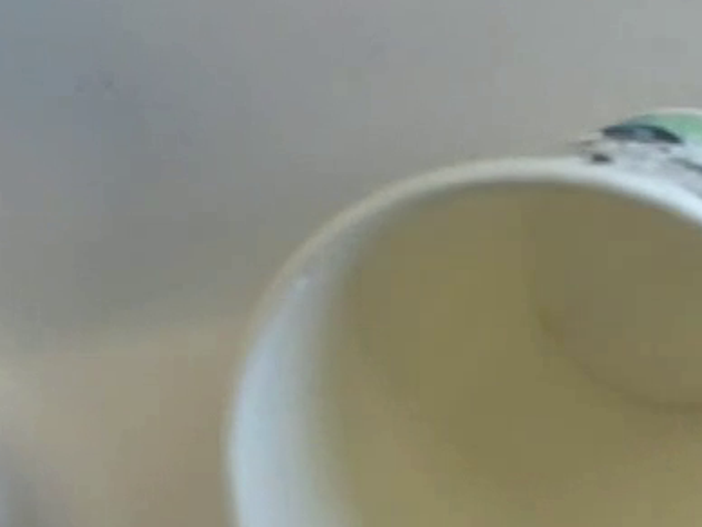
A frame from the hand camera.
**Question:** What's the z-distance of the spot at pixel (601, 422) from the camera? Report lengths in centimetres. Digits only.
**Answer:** 25.8

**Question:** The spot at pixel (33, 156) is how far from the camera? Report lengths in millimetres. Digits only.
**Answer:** 312

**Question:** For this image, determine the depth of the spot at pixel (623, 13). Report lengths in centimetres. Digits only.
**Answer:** 27.2

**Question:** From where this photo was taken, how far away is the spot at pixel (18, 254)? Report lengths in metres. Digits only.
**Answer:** 0.320

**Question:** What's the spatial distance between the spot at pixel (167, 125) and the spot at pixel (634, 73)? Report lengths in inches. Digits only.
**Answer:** 4.0

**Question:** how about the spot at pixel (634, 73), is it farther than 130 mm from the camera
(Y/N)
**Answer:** Y

